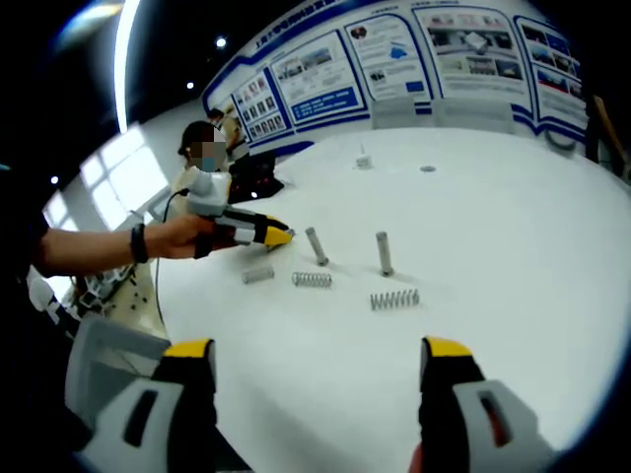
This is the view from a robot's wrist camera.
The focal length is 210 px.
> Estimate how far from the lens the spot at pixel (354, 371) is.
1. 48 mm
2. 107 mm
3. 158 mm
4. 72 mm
3
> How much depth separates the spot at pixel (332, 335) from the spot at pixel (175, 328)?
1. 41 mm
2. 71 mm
2
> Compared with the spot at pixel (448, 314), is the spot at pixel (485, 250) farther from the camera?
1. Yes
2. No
1
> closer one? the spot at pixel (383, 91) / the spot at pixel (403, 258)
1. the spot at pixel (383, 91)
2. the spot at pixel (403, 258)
2
